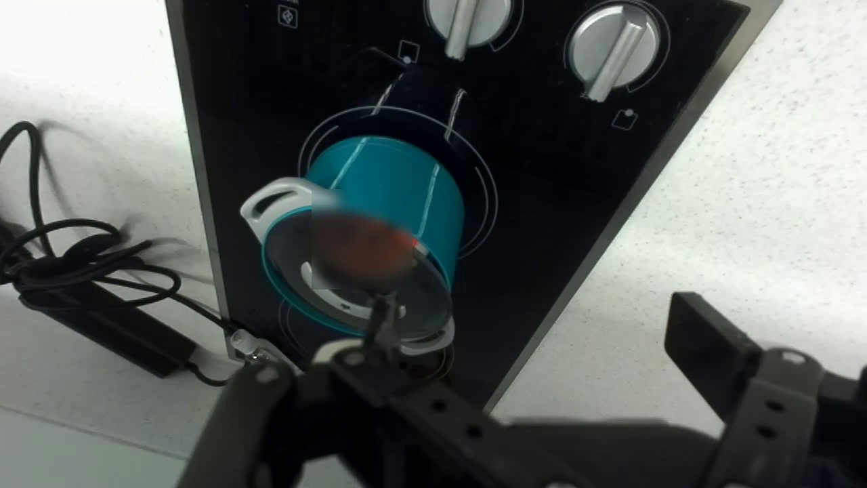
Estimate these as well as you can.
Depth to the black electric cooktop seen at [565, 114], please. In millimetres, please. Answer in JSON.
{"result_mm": 278}
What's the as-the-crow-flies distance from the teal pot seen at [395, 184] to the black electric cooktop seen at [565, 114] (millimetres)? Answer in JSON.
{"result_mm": 103}
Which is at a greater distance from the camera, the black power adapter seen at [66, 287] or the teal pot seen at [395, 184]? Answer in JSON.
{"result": "black power adapter"}
